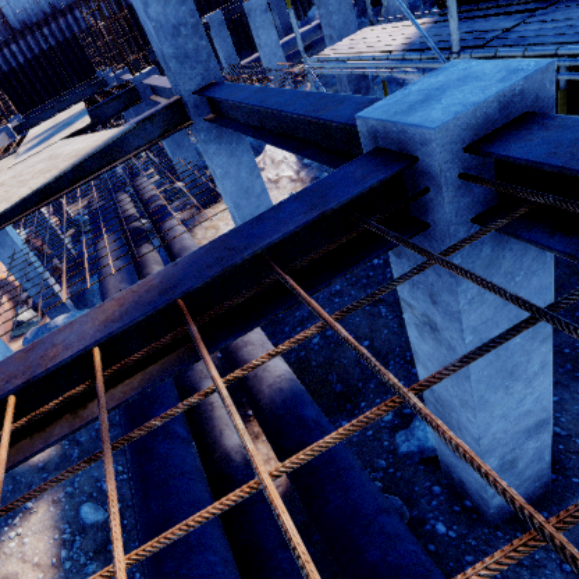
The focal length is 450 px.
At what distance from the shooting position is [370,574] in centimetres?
326

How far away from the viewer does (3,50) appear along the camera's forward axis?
23.8 metres

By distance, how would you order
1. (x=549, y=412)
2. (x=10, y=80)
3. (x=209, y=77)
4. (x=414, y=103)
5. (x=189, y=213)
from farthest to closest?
(x=10, y=80), (x=189, y=213), (x=209, y=77), (x=549, y=412), (x=414, y=103)

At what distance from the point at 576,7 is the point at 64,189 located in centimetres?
655

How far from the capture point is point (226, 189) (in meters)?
6.90

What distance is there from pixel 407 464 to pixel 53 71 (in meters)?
29.3

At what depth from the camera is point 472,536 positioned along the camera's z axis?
3.89 metres

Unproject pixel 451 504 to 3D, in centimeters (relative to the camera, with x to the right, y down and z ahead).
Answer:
(144, 196, 414)

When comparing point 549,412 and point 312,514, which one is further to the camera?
point 312,514

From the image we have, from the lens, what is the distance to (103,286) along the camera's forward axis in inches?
288

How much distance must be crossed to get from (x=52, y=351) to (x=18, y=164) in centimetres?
688

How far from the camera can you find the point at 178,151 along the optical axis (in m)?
11.2

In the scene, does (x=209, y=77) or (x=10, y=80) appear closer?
(x=209, y=77)

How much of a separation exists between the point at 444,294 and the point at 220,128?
4.91 meters

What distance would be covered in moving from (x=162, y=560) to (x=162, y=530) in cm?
22

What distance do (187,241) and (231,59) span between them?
14333 millimetres

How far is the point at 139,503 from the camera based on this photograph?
11.8 ft

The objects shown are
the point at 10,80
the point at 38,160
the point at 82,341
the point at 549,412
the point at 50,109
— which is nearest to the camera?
the point at 82,341

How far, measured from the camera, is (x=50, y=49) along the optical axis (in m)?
24.8

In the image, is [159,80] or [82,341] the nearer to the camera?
[82,341]

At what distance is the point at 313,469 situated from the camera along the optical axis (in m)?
4.06

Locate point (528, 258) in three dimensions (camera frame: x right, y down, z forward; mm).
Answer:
(1249, -154, 2582)

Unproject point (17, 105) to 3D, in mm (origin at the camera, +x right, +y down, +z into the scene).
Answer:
(-15957, -10751, 24967)
